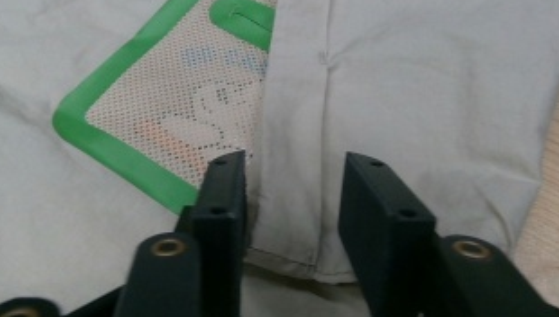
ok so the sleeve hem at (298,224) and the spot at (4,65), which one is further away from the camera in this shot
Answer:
The spot at (4,65).
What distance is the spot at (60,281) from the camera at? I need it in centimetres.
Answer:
I'd say 8.5 cm.
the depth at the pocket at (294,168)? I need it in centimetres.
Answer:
About 10.0 cm.
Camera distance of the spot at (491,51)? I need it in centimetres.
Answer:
Its depth is about 13.2 cm.
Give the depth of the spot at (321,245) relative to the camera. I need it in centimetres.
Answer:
It's about 9.5 cm away.
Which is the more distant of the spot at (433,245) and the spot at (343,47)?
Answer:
The spot at (343,47).
